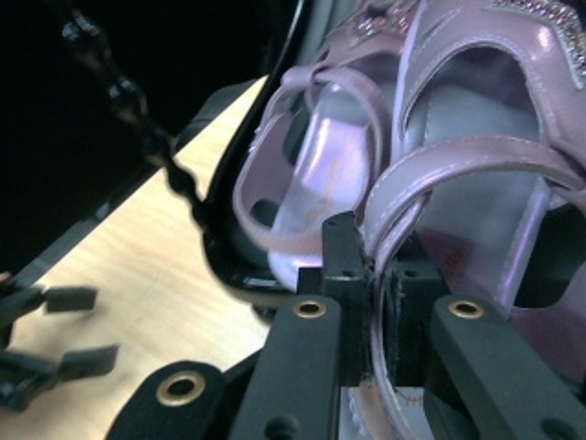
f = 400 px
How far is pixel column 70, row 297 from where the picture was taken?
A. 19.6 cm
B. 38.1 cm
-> B.
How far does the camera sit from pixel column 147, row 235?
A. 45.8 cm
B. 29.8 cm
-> A.
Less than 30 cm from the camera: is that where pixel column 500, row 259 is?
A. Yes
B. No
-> A.
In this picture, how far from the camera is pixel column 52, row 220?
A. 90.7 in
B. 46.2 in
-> B.
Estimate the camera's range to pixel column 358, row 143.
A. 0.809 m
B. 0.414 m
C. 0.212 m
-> C.
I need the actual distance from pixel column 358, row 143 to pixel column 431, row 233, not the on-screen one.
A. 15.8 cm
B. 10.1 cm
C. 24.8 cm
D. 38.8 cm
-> B.
